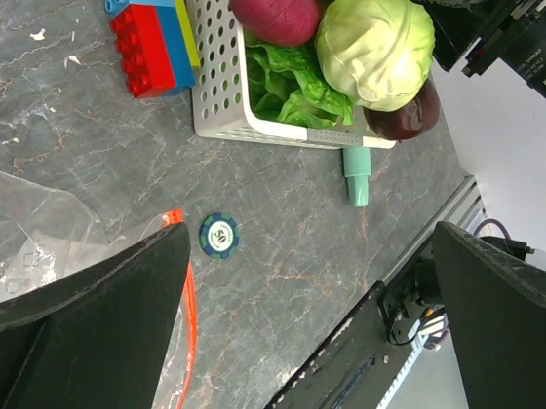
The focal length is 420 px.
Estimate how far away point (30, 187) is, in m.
0.270
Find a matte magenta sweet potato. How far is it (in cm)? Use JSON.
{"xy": [273, 5], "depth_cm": 28.5}
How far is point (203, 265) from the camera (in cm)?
35.6
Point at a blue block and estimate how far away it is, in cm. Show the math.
Position in the image: (167, 14)
Edges: (171, 6), (180, 92)
Span in pixels = √((180 − 171)² + (92 − 6)²) = 86 px
Actual span ≈ 6.8 cm
Depth = focal length × actual span / span in pixels = 420 × 6.8 / 86 = 33.2 cm
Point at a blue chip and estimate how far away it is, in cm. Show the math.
Position in the image: (218, 228)
Edges: (219, 212), (219, 258)
Span in pixels = 258 − 212 = 46 px
Actual span ≈ 4.0 cm
Depth = focal length × actual span / span in pixels = 420 × 4.0 / 46 = 36.5 cm
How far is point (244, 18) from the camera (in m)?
0.293
